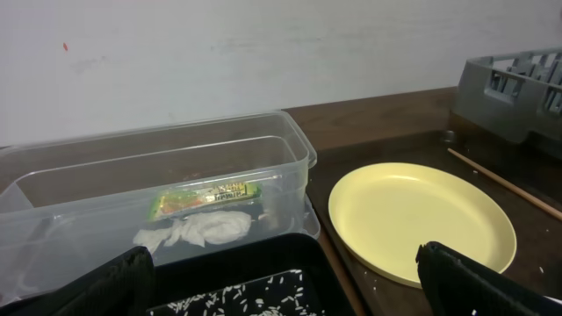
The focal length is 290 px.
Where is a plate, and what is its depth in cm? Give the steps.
Pixel: (402, 205)
Edges: (340, 236), (499, 207)
Span in pixels = sqrt((499 - 340)^2 + (236 - 207)^2) = 162 px
Actual span ≈ 17.6 cm
Distance = focal length * actual span / span in pixels = 290 * 17.6 / 162 = 31.5 cm
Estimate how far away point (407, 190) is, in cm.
36.4
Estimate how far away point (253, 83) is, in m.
0.58
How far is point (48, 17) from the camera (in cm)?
45.5
